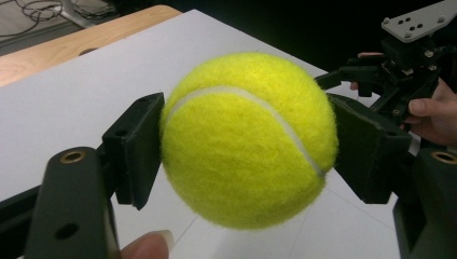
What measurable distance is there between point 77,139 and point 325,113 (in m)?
0.274

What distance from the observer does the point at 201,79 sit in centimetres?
8.4

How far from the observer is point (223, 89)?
79mm

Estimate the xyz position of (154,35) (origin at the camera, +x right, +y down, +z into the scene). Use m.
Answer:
(-0.138, -0.175, 0.437)

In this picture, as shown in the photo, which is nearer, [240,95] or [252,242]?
[240,95]

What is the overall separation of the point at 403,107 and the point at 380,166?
0.756 ft

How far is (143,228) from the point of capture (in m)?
0.215

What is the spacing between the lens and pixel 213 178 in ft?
0.265

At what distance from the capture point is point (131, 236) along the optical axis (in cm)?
20.8

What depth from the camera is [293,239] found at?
0.233m

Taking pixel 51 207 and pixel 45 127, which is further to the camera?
pixel 45 127

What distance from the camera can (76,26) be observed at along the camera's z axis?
5.285 ft

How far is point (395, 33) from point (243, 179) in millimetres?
286

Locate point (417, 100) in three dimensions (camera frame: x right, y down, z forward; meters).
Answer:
(0.207, -0.031, 0.253)

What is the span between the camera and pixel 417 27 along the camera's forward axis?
24.9 centimetres

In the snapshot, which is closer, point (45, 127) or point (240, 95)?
point (240, 95)

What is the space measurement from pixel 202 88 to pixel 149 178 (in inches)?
1.57
